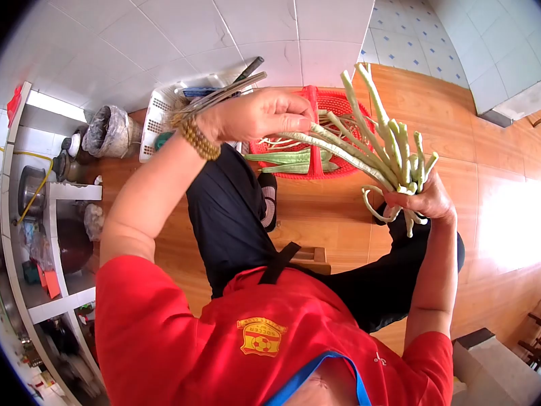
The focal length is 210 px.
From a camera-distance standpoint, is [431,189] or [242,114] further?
[431,189]

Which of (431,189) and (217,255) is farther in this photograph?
(217,255)

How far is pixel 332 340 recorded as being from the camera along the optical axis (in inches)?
7.36

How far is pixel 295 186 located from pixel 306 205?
0.270 ft

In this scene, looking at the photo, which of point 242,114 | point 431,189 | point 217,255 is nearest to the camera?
point 242,114

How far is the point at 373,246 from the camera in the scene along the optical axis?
0.725 m

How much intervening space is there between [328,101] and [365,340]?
72.7cm

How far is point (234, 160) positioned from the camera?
1.315ft

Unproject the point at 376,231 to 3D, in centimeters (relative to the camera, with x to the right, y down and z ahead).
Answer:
(40.4, 10.8, 71.6)

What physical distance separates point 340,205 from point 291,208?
0.624 ft

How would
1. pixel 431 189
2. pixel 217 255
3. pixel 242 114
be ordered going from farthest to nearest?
pixel 217 255, pixel 431 189, pixel 242 114

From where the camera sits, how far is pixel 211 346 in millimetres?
151

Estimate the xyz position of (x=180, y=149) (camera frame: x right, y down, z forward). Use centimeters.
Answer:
(-10.4, -6.1, 21.6)

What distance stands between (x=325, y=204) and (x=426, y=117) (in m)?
0.647

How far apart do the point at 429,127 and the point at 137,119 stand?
1.529 metres

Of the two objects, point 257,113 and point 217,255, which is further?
point 217,255

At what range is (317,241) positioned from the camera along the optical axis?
78.4 centimetres

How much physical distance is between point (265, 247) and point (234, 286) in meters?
0.112

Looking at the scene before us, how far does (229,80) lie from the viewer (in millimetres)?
711

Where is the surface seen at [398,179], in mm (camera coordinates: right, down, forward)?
(165, -31, 231)

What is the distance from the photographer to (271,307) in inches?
9.16

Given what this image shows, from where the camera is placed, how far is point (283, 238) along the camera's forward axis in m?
0.803

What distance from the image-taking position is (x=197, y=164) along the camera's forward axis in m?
0.242
